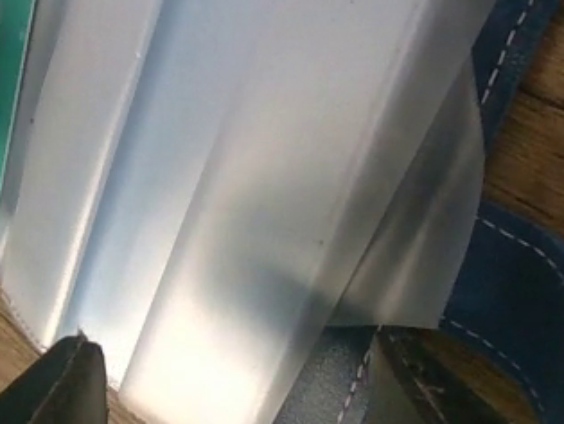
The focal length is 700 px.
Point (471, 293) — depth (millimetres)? 109mm
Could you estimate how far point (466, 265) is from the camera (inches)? 4.3in
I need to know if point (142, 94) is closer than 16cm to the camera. yes
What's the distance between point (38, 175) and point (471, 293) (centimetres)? 7.9cm
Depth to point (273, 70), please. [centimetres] 10.3cm
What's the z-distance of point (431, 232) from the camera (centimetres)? 10.5cm
